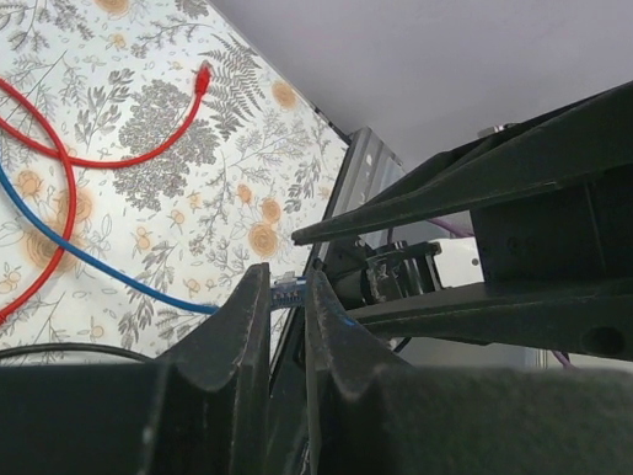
- Can you estimate how far the point at column 35, row 206 is from the point at column 609, row 325?
A: 0.594 m
B: 0.394 m
- B
- Taking depth into account, what's the distance between the point at column 569, row 211 and the point at column 155, row 353?
A: 1.616 m
B: 0.758 m
C: 0.355 m
- C
- Given the point at column 569, row 211 and the point at column 35, row 206, return the one closer to the camera.
A: the point at column 569, row 211
B: the point at column 35, row 206
- A
- Camera-to-point at column 155, row 353 range?
A: 0.291 m
B: 0.833 m
C: 0.587 m
D: 0.413 m
- D
- Tell me the distance between the camera and the point at column 609, row 325.
A: 0.330 m
B: 0.205 m
C: 0.128 m
- C
- What's the depth of the point at column 156, row 236 in this frame?
A: 0.446 m
B: 0.814 m
- A
- Camera distance of the point at column 519, row 294?
A: 0.140 m
B: 0.547 m
C: 0.277 m
- A
- Estimate how far from the lens the point at column 105, row 131 is.
A: 0.727 m
B: 0.438 m
- B
